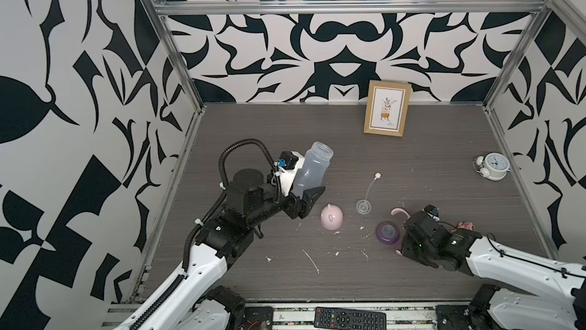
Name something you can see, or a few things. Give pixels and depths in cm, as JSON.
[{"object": "wooden picture frame", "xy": [388, 102], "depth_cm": 109.1}, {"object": "white alarm clock", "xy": [494, 166], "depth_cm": 100.1}, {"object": "black remote control", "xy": [360, 321], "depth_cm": 74.5}, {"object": "pink bottle cap dome", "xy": [331, 216], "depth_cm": 88.2}]
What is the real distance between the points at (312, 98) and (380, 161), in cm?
38.8
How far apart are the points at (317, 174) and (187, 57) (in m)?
0.732
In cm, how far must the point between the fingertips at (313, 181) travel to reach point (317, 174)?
5.4
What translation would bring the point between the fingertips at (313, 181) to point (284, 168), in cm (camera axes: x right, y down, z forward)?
-5.2, -4.2, -11.9
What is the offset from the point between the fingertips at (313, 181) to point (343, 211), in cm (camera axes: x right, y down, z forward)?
8.1, 11.6, 17.7
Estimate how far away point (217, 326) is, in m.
0.608
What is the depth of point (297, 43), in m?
1.069
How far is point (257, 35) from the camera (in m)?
1.036
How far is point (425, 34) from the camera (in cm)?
104.8
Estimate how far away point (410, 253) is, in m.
0.772
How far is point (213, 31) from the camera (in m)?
1.026
